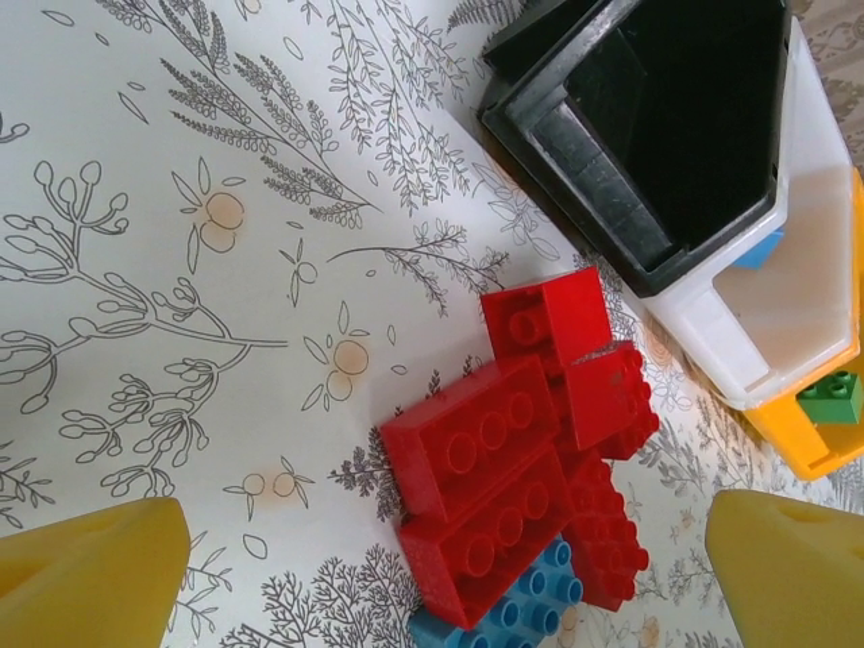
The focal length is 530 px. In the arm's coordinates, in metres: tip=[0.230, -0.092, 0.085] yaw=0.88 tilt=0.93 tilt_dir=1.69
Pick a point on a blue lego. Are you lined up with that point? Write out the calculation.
Blue lego: pixel (520, 614)
Going straight down, the gripper lands at: (268, 481)
Offset right in the image ≈ 0.080 m
Offset up in the image ≈ -0.049 m
Image right, in the arm's axes = (cos(yaw), sin(yaw)) = (cos(0.88), sin(0.88)) = (0.637, 0.771)
Image up, in the arm's axes = (-sin(yaw), cos(yaw)) = (-0.771, 0.637)
Move = offset right · image right + offset up · image up = 0.080 · (0.637, 0.771) + (-0.049) · (-0.771, 0.637) = (0.089, 0.030) m
Goal = tip + move = (0.230, -0.092) + (0.089, 0.030) = (0.319, -0.062) m
Length of the move = √(0.089² + 0.030²) = 0.094 m
Lined up (within 0.02 m)? 0.094 ≥ 0.02, so no
